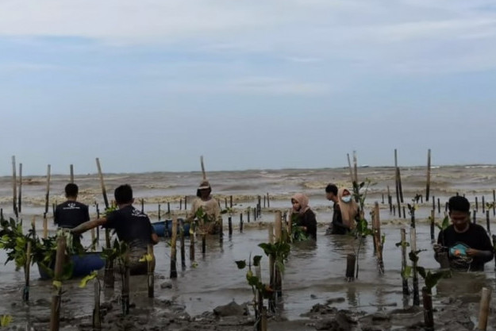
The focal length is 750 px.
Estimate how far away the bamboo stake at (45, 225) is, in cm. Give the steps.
Edge pixels: (45, 214), (45, 237)
Actual span: about 35.0 cm
Span in the image = 237 - 214 = 23 px
Distance from the camera = focal length * actual span / span in the image = 750 * 35.0 / 23 = 1141.3 cm
